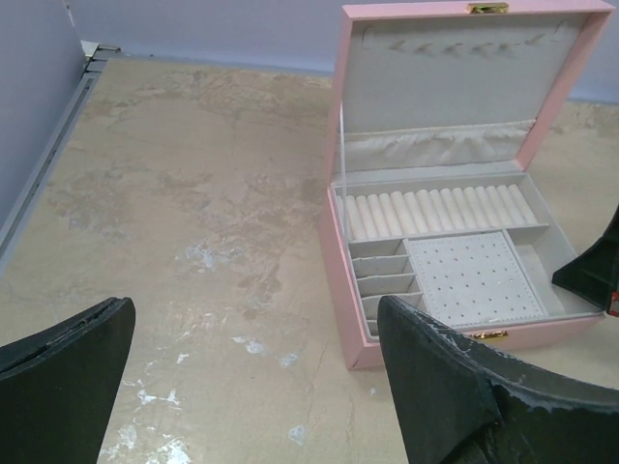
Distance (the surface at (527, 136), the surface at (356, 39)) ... 0.233 metres
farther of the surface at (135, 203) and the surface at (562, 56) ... the surface at (135, 203)
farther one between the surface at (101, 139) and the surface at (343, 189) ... the surface at (101, 139)
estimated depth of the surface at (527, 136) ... 0.460 metres
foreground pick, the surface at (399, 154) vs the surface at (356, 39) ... the surface at (356, 39)
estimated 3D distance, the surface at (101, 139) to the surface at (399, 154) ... 0.395 metres
